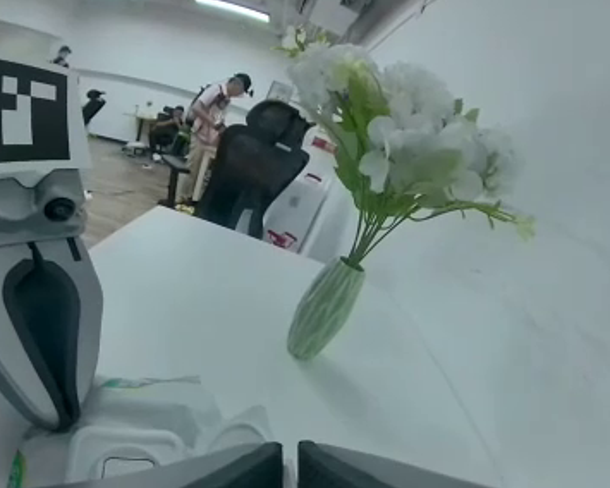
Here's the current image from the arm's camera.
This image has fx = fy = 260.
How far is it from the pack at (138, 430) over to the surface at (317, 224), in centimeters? That's roughly 179.4 cm.
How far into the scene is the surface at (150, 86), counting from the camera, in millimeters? Looks like 4646 mm.
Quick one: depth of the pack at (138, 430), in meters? It's 0.105 m away.
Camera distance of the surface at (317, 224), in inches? Somewhere near 73.7 in.
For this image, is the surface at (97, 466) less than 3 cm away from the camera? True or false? false
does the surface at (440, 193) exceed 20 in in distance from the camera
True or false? false
